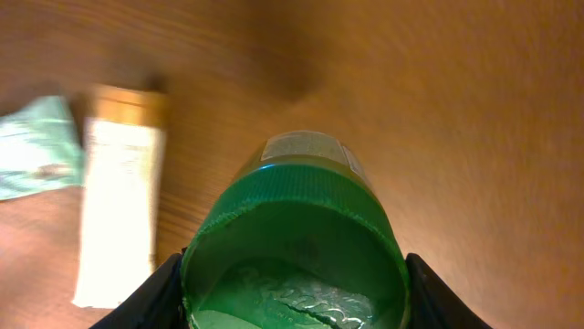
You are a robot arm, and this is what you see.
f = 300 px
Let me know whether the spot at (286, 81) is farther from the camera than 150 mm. yes
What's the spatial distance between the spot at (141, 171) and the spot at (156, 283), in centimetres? Around 18.2 cm, point to point.
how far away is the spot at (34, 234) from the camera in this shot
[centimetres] I'd say 30.7 cm.
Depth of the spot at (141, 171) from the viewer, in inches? Roughly 9.1 in from the viewpoint.
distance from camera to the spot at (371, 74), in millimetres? Depth: 228 mm.
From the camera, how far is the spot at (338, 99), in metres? It's roughly 0.235 m from the lens.
